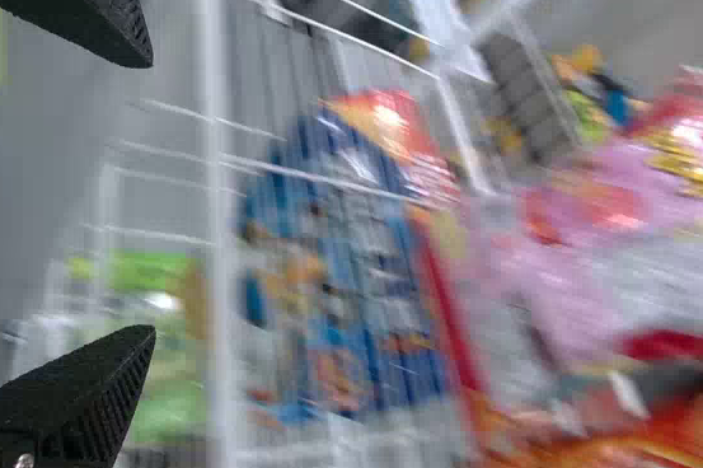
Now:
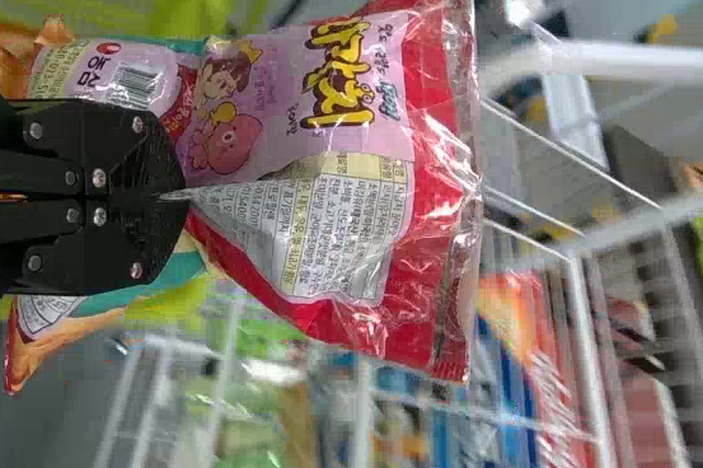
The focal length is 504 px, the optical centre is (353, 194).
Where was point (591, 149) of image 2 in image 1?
[471, 67]
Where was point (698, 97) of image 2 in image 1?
[555, 1]
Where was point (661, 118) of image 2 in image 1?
[528, 28]
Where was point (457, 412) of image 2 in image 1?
[345, 222]
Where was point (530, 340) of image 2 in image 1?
[407, 143]
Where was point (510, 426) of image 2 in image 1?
[399, 220]
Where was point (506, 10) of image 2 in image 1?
out of view
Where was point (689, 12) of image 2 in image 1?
out of view
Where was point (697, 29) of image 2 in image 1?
out of view
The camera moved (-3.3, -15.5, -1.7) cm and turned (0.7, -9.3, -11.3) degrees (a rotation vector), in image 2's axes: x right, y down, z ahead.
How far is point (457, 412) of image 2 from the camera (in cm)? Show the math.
Same point in image 1: (345, 222)
Lens distortion: small
Without the rotation = (345, 222) rotated by (-0.7, 9.3, 11.3) degrees = (421, 234)
Disparity in y = 234 − 412 = -178 px
Pixels from centre = 234 − 194 = 40 px
Depth = (focal length × move down − pixels from centre × move ahead) / disparity = (504 × (-15.5) − 40 × (-1.7)) / (-178) = (-7812 − (-68)) / (-178) = -7744 / (-178) = 43.5 cm
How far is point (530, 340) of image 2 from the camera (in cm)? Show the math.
Same point in image 1: (407, 143)
Lens distortion: small
Without the rotation = (407, 143) rotated by (-0.7, 9.3, 11.3) degrees = (500, 168)
Disparity in y = 168 − 340 = -172 px
Pixels from centre = 168 − 194 = -26 px
Depth = (focal length × move down − pixels from centre × move ahead) / disparity = (504 × (-15.5) − (-26) × (-1.7)) / (-172) = (-7812 − 44.2) / (-172) = -7856.2 / (-172) = 45.7 cm
